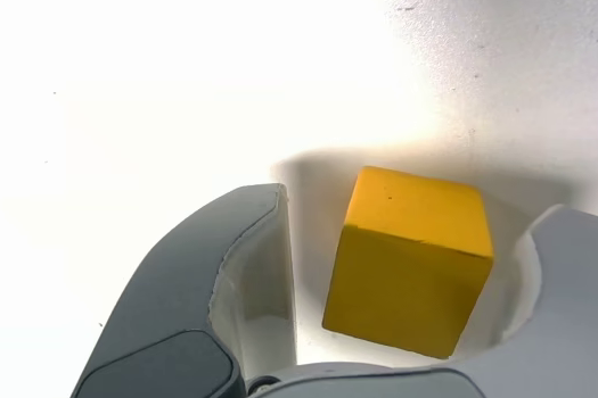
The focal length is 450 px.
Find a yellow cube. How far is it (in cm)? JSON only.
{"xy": [411, 256], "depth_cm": 12.0}
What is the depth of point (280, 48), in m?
0.138
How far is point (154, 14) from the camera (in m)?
0.143
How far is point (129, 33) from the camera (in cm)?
14.9
